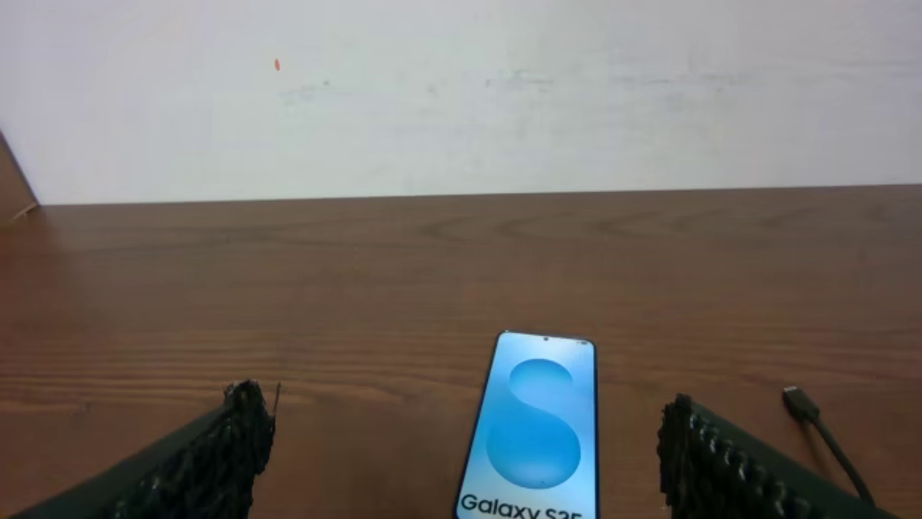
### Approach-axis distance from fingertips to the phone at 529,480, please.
10.6cm.

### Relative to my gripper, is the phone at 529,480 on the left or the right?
Right.

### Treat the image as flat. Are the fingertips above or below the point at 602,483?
Above.

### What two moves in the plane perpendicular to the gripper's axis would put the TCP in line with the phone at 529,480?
Right 3.6cm, down 14.9cm.

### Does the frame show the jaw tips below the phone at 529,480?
No.

